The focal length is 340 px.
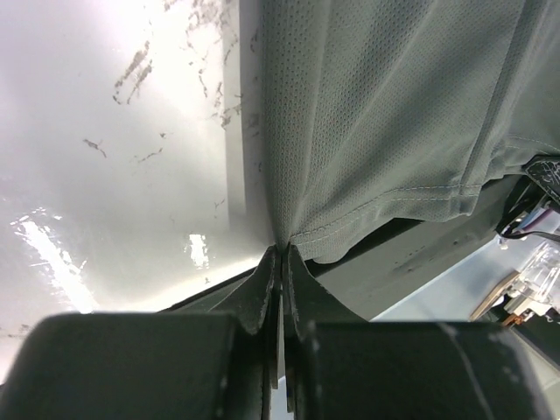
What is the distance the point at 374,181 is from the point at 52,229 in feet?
0.402

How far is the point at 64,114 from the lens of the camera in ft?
0.249

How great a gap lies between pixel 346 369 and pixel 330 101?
0.331ft

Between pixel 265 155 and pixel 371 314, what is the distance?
0.755 ft

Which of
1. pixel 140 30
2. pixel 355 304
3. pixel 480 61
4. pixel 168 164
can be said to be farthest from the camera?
pixel 355 304

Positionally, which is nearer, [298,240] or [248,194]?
[248,194]

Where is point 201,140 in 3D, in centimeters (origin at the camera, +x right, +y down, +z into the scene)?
(-2.4, -2.1, 10.0)

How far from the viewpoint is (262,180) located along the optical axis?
126 millimetres

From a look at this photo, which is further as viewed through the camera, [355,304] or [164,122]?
[355,304]

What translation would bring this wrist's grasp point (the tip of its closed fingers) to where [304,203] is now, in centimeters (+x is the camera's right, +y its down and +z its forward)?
(1.0, -2.2, -1.0)

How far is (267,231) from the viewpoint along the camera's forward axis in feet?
0.481

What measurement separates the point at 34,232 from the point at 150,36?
0.192 ft

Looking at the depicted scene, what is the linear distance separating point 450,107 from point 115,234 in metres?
0.147

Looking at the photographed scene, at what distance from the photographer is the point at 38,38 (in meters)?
0.066

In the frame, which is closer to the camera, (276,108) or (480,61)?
(276,108)

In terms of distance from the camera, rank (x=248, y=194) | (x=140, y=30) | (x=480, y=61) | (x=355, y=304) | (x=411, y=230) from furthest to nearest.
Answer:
(x=355, y=304) > (x=411, y=230) > (x=480, y=61) > (x=248, y=194) > (x=140, y=30)

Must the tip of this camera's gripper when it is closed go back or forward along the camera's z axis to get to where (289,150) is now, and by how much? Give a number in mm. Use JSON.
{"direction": "back", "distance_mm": 33}

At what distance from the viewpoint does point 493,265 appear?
20.86 inches

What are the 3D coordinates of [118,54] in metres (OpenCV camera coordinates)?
(-0.037, -0.034, 0.075)

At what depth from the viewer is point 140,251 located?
114mm

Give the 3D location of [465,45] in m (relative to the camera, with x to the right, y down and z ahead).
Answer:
(0.075, -0.068, 0.140)

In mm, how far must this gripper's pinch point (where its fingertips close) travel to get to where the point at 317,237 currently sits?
20

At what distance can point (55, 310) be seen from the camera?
109 millimetres

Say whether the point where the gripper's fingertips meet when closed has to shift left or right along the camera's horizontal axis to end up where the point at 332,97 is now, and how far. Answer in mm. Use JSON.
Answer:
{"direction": "right", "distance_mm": 18}

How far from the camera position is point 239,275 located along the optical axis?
15.5 centimetres

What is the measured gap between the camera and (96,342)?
0.032 meters
